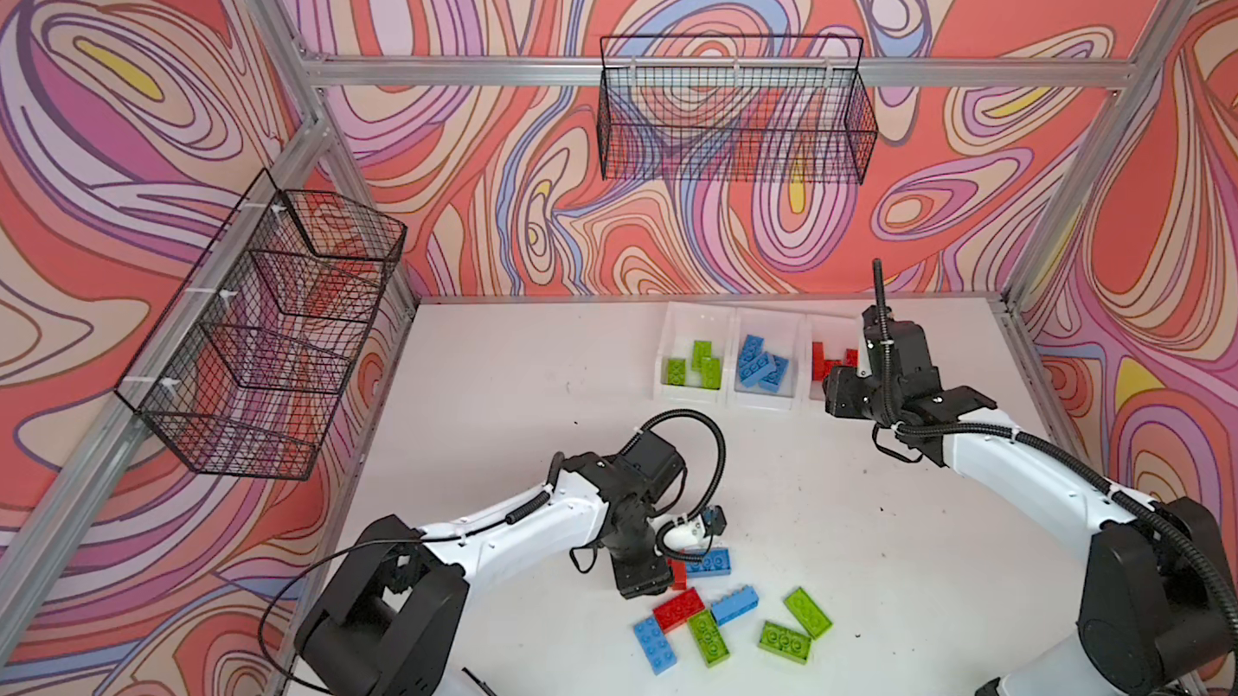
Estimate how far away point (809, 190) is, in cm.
112.1
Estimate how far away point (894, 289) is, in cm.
129.1
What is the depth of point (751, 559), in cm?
90.1
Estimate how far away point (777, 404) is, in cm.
104.5
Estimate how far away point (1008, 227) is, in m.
1.18
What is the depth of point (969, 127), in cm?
103.2
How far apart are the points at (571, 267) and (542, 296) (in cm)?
9.2
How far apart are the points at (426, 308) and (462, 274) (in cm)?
9.7
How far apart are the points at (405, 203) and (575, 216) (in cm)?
29.5
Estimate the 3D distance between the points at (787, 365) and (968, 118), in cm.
49.5
